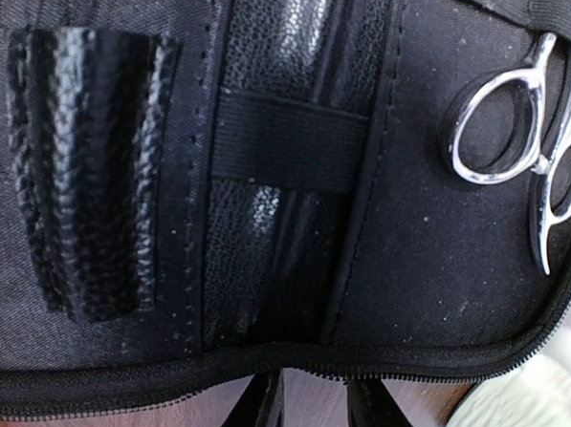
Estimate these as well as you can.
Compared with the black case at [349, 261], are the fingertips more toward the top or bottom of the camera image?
Bottom
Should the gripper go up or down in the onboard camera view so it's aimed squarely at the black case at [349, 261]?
Up
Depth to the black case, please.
8cm
